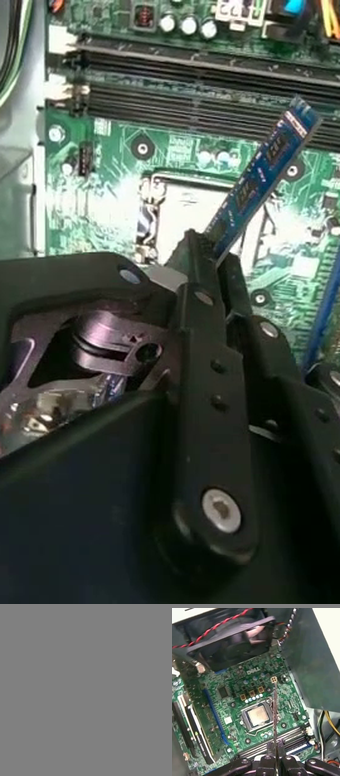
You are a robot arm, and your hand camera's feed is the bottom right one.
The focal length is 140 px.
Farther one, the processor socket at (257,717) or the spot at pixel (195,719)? processor socket at (257,717)
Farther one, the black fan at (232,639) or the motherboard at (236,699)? motherboard
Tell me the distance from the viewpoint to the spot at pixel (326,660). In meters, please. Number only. 0.145
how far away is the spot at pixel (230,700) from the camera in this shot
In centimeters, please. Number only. 27.3
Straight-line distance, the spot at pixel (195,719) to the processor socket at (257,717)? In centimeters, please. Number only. 10.8
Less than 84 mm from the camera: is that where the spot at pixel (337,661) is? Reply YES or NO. NO
